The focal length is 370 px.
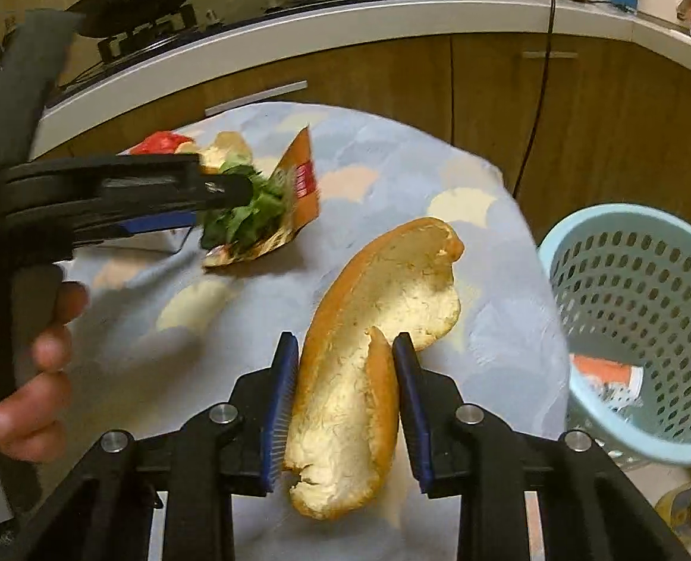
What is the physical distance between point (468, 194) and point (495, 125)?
40.7cm

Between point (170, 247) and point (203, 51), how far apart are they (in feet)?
0.942

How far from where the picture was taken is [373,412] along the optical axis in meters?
0.103

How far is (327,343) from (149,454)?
0.201 ft

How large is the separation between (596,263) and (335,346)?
0.364 meters

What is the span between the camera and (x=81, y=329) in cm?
22.0

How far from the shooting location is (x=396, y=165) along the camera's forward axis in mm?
290

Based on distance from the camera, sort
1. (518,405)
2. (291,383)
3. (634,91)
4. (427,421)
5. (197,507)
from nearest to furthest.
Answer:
1. (197,507)
2. (427,421)
3. (291,383)
4. (518,405)
5. (634,91)

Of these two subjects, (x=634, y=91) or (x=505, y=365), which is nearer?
(x=505, y=365)

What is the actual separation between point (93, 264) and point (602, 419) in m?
0.405

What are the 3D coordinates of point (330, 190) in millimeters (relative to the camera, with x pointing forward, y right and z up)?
(278, -11, 69)

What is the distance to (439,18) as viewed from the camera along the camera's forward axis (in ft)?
1.315

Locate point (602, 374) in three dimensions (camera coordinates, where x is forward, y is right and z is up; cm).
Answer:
(36.4, 31.8, -12.3)

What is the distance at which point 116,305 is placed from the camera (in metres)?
0.231

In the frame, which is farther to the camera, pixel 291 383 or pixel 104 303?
pixel 104 303

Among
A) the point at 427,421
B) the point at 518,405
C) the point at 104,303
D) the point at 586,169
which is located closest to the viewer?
the point at 427,421

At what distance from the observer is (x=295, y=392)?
103mm

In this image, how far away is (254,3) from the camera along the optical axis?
2.460ft

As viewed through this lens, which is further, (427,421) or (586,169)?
(586,169)

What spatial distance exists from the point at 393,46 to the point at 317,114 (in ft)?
0.600

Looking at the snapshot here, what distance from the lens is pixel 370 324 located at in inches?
4.86

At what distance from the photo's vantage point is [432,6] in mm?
387

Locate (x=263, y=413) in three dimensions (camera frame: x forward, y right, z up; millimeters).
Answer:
(81, -19, -32)
